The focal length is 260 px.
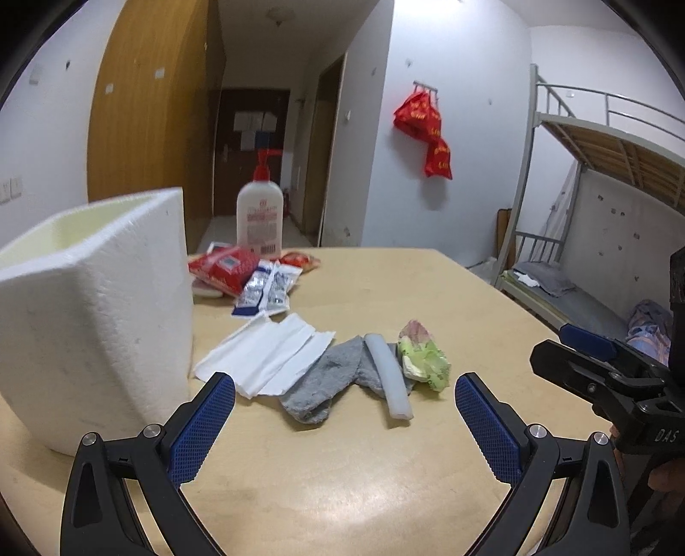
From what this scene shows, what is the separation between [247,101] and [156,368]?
13.898ft

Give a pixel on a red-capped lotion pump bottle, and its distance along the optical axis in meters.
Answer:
(260, 213), 0.402 meters

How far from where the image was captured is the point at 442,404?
8.93 inches

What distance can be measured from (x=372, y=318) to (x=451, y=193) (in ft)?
5.988

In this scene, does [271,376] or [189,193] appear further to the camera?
[189,193]

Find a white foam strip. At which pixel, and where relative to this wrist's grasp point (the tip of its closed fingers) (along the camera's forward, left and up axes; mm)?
(392, 377), offset (100, -44, -38)

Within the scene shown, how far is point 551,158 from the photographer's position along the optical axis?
1555 mm

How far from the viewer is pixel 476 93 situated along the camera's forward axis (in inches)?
54.70

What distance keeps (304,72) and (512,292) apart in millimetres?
4036

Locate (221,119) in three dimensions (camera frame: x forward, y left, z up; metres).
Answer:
(2.897, 1.796, 2.609)

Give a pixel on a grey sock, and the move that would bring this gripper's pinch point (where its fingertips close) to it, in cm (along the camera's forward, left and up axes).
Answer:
(329, 385), offset (9.3, 1.2, -4.3)

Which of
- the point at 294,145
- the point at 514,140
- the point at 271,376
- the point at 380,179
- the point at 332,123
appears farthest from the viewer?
the point at 294,145

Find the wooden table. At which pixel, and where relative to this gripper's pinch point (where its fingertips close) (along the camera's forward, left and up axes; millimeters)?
(385,470), offset (35, -31, -95)

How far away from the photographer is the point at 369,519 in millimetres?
130

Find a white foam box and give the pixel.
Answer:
[89,308]

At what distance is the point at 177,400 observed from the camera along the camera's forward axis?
158 mm

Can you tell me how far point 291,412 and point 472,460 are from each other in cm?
15.7

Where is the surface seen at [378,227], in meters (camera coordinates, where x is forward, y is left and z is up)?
(1.728, -0.229, 0.472)

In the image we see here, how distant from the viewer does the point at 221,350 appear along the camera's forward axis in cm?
24.7

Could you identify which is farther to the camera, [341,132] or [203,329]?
[341,132]

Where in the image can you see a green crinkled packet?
(423, 357)

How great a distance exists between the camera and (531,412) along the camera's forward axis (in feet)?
0.703

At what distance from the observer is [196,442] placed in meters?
0.069
